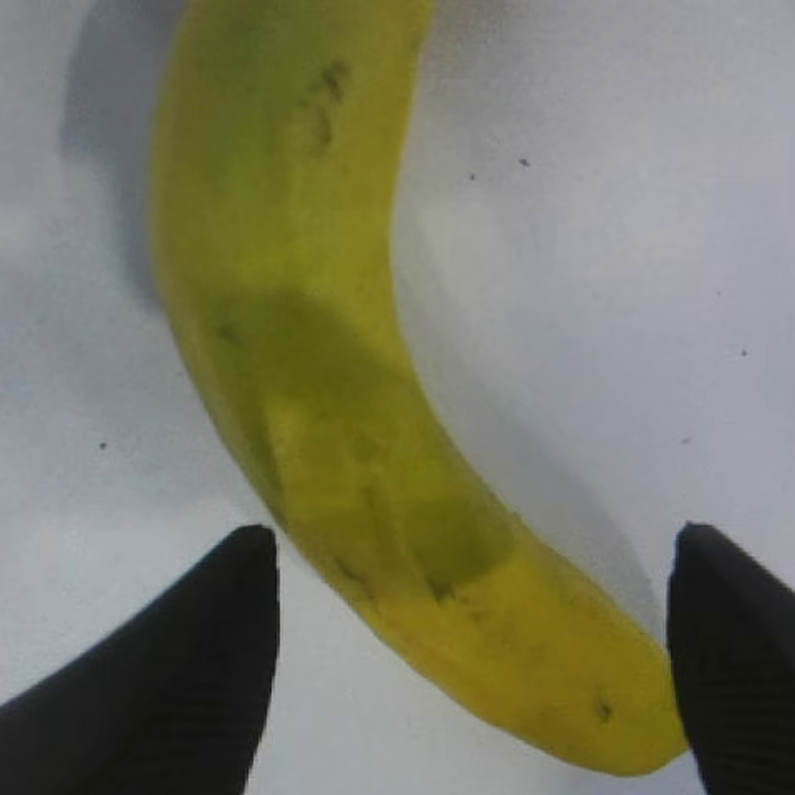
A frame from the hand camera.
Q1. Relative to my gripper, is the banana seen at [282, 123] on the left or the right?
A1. Left.

